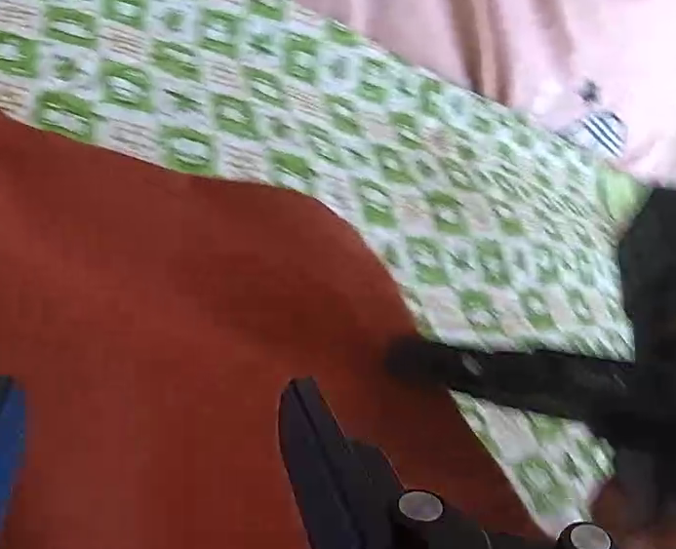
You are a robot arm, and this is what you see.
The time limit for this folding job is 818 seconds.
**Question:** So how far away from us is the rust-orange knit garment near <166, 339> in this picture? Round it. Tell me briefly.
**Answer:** The rust-orange knit garment near <166, 339> has a depth from the camera of 22 centimetres.

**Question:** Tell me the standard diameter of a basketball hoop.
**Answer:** 18 inches (about 46 cm)

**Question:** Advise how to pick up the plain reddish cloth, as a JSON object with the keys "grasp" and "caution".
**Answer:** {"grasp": "pinch a fold or edge of the cloth and lift slowly", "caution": "avoid catching the patterned fabric underneath"}

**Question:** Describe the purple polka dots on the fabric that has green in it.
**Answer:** That fabric has no purple polka dots; it has a checked pattern of green and white blocks.

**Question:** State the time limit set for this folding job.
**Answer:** The time limit for this folding job is 818 seconds.

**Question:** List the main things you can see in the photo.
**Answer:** Rust-orange cloth, patterned fabric, pink fabric, black gripper parts

